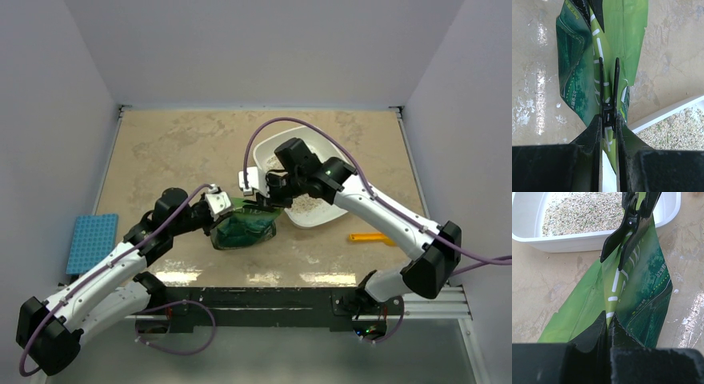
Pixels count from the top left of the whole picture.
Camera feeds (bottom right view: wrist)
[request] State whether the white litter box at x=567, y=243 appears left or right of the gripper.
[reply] left
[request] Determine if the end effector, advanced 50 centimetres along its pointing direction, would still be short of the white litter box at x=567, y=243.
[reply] no
